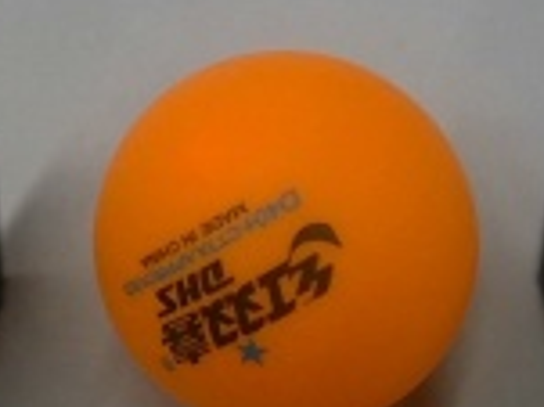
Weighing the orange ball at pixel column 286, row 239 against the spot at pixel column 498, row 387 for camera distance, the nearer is the orange ball at pixel column 286, row 239.
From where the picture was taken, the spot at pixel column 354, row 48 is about 120 mm away.
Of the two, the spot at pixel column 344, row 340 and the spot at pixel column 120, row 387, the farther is the spot at pixel column 120, row 387.
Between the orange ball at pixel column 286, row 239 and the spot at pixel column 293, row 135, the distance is 9 mm.
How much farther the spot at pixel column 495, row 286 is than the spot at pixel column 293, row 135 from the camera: 38 mm.
